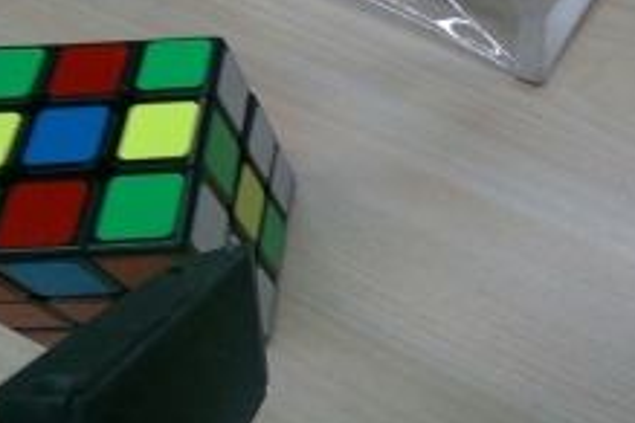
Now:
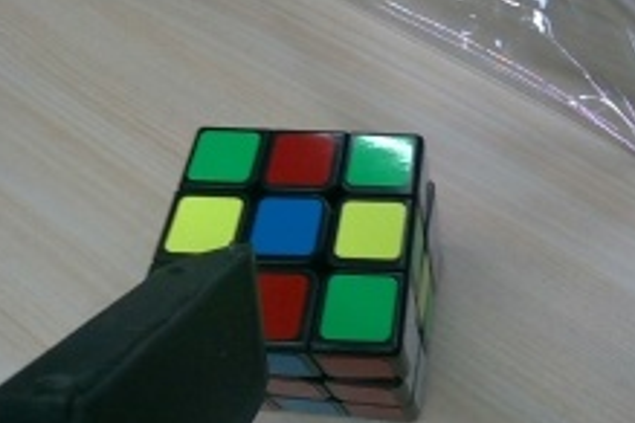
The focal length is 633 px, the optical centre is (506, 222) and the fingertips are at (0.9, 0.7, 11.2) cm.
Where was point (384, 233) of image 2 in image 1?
[173, 132]
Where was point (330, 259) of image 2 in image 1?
[113, 162]
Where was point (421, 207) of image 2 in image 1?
[229, 111]
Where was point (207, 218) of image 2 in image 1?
out of view
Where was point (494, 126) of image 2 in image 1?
[351, 53]
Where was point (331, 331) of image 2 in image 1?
[109, 232]
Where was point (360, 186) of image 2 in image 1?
[152, 90]
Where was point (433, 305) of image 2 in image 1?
[276, 227]
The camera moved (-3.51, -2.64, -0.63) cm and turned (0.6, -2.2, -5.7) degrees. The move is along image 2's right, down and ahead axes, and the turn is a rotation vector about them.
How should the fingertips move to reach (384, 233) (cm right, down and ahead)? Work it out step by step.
Same point in image 1: (173, 132)
Lens distortion: small
With the camera's turn undone = (173, 132) rotated by (-0.6, 2.2, 5.7) degrees = (214, 110)
Shift in x = 214 - 384 = -170 px
Pixels from centre = 214 - 506 = -292 px
Depth = (focal length * move right - pixels from centre * move ahead) / shift = (633 * (-3.51) - (-292) * (-0.63)) / (-170) = (-2221.83 - 183.96) / (-170) = -2405.79 / (-170) = 14.2 cm
Right of the camera = (x - centre x) * depth / focal length = (384 - 506) * 14.2 / 633 = -2.7 cm
Down from the camera = (y - centre y) * depth / focal length = (233 - 222) * 14.2 / 633 = 0.2 cm
Offset = (right, down, depth) - fingertips = (-2.7, 0.2, 14.2) - (0.9, 0.7, 11.2) = (-3.6, -0.5, 3.0) cm
Between the fingers? no
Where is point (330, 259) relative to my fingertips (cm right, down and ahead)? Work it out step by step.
Same point in image 1: (113, 162)
Lens distortion: small
With the camera's turn undone = (113, 162) rotated by (-0.6, 2.2, 5.7) degrees = (154, 133)
Shift in x = 154 - 330 = -176 px
Pixels from centre = 154 - 506 = -352 px
Depth = (focal length * move right - pixels from centre * move ahead) / shift = (633 * (-3.51) - (-352) * (-0.63)) / (-176) = (-2221.83 - 221.76) / (-176) = -2443.59 / (-176) = 13.9 cm
Right of the camera = (x - centre x) * depth / focal length = (330 - 506) * 13.9 / 633 = -3.9 cm
Down from the camera = (y - centre y) * depth / focal length = (259 - 222) * 13.9 / 633 = 0.8 cm
Offset = (right, down, depth) - fingertips = (-3.9, 0.8, 13.9) - (0.9, 0.7, 11.2) = (-4.8, 0.1, 2.7) cm
Between the fingers? no
